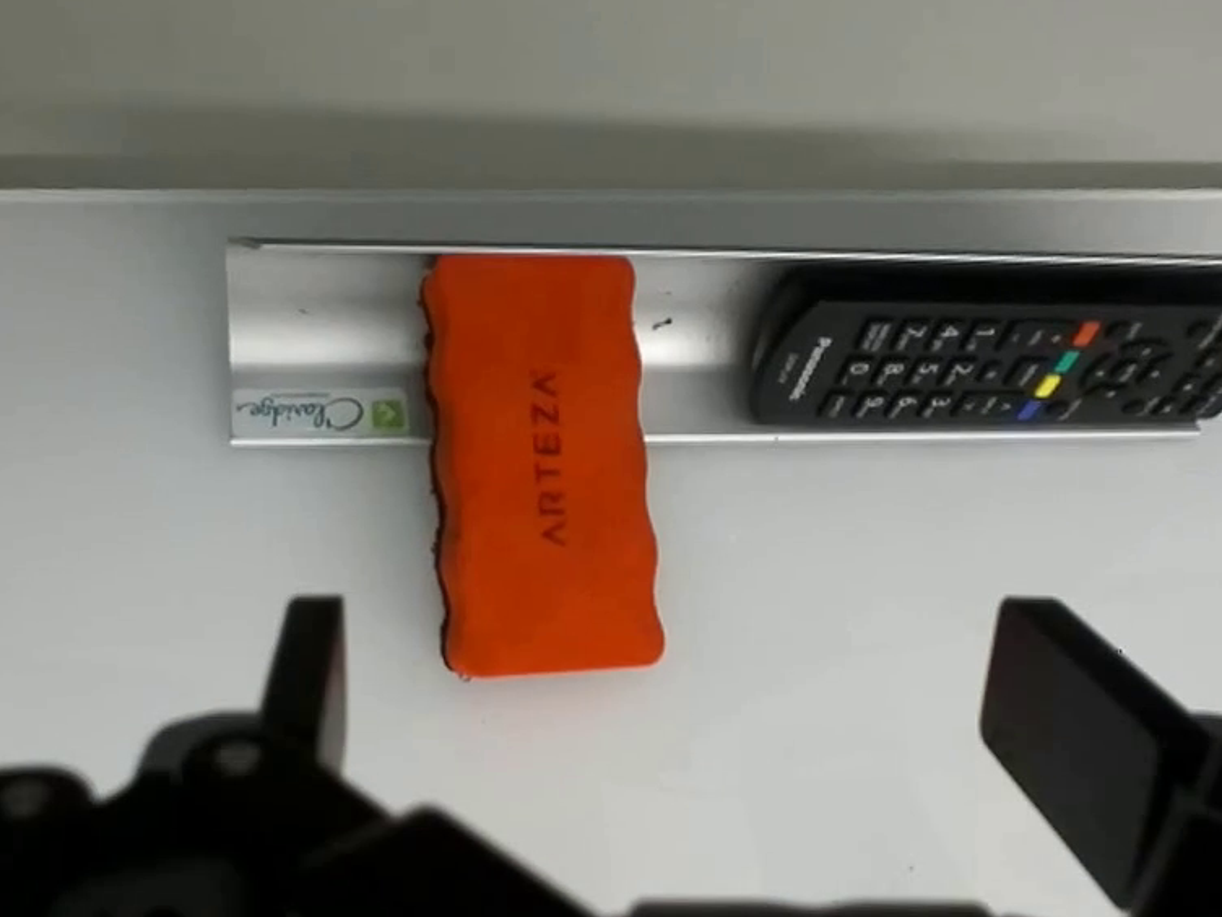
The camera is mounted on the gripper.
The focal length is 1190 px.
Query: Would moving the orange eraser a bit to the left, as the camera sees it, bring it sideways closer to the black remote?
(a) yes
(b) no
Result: (b)
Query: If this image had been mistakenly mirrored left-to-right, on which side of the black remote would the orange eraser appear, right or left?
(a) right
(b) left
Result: (a)
